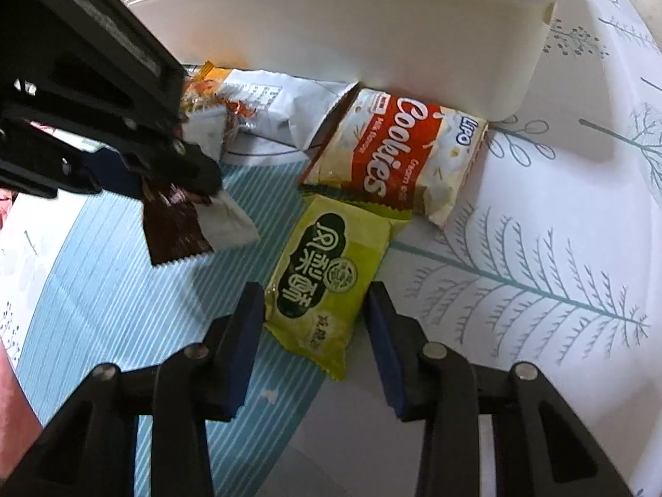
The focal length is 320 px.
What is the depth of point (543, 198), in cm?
12.7
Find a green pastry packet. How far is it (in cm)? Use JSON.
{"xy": [328, 271], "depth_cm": 12.1}
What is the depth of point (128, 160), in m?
0.111
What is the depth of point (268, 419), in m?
0.117
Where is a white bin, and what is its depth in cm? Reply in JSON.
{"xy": [365, 25], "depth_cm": 12.9}
